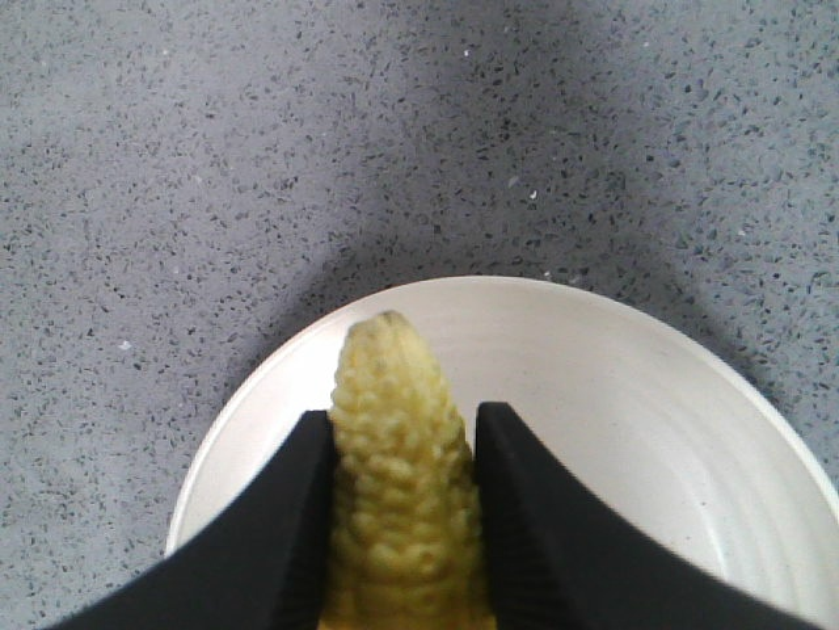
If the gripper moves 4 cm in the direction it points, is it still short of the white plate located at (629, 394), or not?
yes
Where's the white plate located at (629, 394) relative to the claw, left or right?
right
